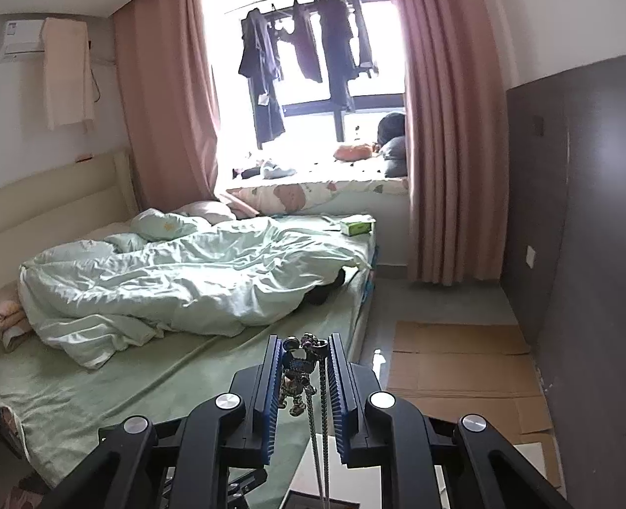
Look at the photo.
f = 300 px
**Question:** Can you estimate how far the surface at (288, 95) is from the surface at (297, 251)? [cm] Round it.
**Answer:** Roughly 209 cm.

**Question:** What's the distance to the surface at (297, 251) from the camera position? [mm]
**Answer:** Roughly 995 mm.

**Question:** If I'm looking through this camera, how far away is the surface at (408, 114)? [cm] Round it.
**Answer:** Roughly 145 cm.

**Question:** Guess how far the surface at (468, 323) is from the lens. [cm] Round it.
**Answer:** Roughly 141 cm.

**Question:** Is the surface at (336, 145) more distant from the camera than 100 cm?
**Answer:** Yes.

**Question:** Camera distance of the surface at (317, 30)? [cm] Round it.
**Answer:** Roughly 179 cm.

